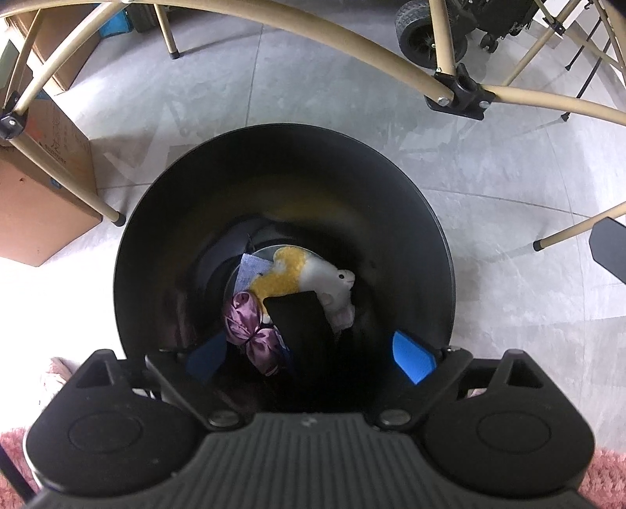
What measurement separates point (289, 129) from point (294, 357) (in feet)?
0.832

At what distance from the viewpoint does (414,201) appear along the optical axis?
0.621 feet

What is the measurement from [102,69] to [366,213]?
811 millimetres

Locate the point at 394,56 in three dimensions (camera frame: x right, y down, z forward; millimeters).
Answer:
(49, -121, 137)

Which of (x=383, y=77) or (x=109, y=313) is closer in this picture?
(x=109, y=313)

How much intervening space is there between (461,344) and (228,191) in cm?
44.4

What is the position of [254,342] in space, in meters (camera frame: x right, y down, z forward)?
(-0.073, 0.102, 0.355)

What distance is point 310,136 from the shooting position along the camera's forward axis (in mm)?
193

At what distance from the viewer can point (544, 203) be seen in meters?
0.530

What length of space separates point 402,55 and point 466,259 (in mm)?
517

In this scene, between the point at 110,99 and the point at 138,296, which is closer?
the point at 138,296

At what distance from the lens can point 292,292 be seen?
0.372m

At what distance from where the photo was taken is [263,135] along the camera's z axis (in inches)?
7.47

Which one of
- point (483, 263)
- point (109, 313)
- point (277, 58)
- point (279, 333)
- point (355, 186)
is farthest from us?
point (277, 58)

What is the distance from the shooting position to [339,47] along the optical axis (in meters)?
0.129

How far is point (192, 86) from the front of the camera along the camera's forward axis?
502 millimetres

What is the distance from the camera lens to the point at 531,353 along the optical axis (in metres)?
0.458

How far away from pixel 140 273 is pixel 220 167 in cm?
9.6

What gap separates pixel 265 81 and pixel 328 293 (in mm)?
454

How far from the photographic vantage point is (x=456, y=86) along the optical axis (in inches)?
6.10

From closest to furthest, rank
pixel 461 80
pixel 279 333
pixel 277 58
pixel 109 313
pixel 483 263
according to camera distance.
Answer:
pixel 461 80, pixel 279 333, pixel 109 313, pixel 483 263, pixel 277 58

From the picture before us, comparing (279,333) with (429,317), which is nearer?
(429,317)

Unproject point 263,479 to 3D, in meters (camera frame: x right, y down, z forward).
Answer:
(-0.009, 0.039, 0.042)
